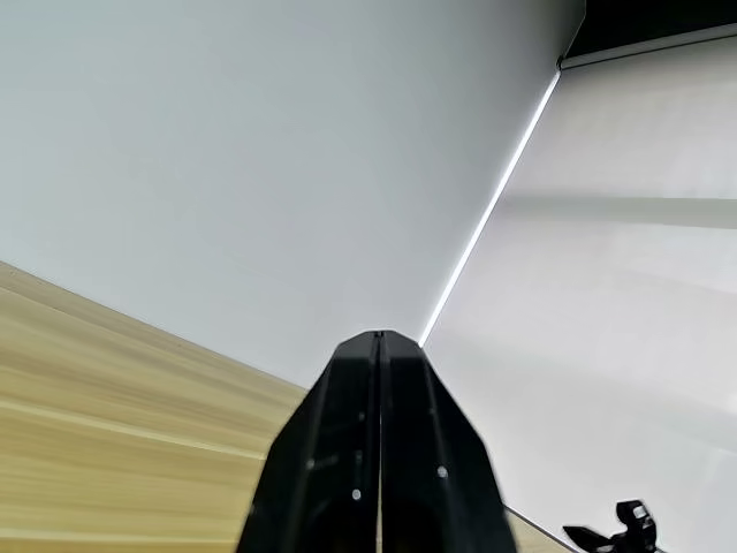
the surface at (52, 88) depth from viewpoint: 432 mm
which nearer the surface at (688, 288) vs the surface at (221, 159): the surface at (221, 159)
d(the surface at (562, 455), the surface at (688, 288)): 455 mm
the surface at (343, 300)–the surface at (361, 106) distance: 427 mm
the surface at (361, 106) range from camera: 734 mm
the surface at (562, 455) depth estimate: 779 mm
